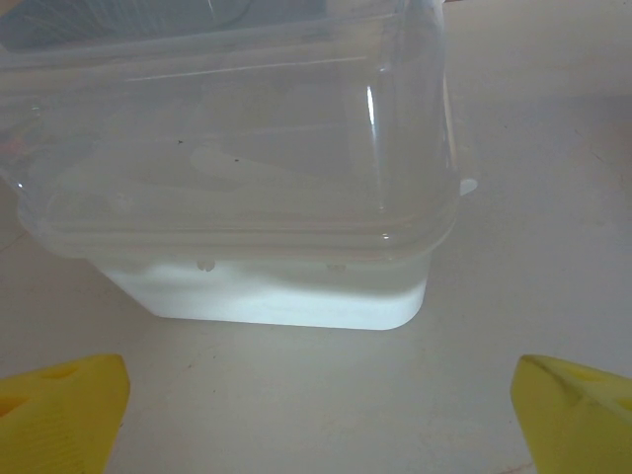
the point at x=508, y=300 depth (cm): 16.4
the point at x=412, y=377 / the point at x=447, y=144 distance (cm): 14.1
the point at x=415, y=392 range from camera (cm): 14.8
